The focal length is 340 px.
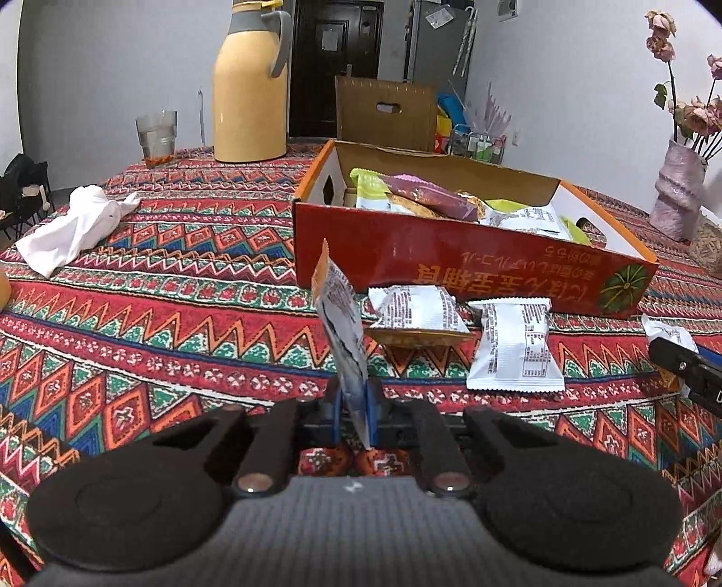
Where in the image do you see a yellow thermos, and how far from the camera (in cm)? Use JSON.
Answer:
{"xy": [251, 86], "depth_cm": 46.5}

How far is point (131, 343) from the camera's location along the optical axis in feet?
0.630

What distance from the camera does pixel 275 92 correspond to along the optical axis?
1.631ft

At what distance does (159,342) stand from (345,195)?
0.975ft

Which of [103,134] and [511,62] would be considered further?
[103,134]

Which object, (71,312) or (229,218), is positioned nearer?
(71,312)

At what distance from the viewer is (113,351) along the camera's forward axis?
18.4cm

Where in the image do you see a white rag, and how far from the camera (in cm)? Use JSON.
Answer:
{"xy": [72, 225], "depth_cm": 26.1}

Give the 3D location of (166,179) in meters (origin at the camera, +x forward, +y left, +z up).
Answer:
(0.464, 0.307, 0.199)

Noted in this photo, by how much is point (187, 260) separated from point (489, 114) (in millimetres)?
2479

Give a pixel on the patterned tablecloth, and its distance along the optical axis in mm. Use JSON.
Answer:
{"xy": [158, 316], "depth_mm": 216}

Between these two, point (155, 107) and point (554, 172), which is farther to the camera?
point (155, 107)

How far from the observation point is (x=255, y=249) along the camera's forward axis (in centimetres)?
29.7

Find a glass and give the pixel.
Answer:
(155,137)

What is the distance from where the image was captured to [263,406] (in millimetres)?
169

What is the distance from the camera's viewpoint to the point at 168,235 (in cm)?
31.3

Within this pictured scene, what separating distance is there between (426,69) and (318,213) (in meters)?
3.048

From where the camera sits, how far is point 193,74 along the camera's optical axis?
2.037 meters

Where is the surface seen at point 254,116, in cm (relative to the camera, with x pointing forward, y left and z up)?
(50.2, 17.3, 31.9)

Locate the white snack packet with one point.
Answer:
[339,316]

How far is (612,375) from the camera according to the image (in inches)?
7.81

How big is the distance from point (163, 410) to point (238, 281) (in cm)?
12.6
